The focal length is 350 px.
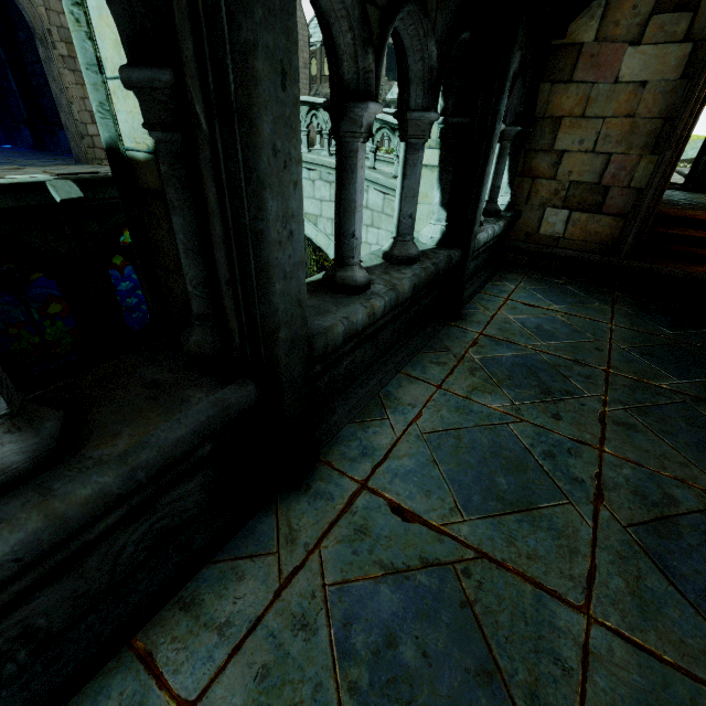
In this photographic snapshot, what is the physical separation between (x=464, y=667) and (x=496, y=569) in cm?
53

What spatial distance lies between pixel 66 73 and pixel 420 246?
13.5m

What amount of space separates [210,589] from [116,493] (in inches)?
34.5

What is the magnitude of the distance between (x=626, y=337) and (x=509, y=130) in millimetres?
3352

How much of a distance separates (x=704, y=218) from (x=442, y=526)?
7.57 m

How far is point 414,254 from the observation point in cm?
346

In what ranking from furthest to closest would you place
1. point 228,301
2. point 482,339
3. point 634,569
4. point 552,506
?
point 482,339, point 552,506, point 634,569, point 228,301

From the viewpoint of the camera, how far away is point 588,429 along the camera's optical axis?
299 cm

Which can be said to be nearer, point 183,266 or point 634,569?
point 183,266

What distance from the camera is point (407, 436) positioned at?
285 cm

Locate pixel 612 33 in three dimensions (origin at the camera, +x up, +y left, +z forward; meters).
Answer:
(4.59, -3.73, 5.07)

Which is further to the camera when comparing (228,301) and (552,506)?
(552,506)

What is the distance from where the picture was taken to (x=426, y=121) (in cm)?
290

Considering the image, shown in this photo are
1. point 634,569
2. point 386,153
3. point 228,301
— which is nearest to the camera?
point 228,301

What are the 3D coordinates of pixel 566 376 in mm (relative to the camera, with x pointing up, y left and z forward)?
(-246, -2210, 3654)

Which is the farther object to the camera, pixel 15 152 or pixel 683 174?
pixel 683 174

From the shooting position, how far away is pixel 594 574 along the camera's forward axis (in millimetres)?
1991

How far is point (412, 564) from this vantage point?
200 cm

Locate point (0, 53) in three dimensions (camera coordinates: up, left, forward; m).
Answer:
(12.18, 14.34, 14.36)

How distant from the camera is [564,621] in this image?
1.79 m

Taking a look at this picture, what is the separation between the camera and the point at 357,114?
220 centimetres

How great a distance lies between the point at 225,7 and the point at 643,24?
22.1ft

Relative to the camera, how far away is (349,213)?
100 inches
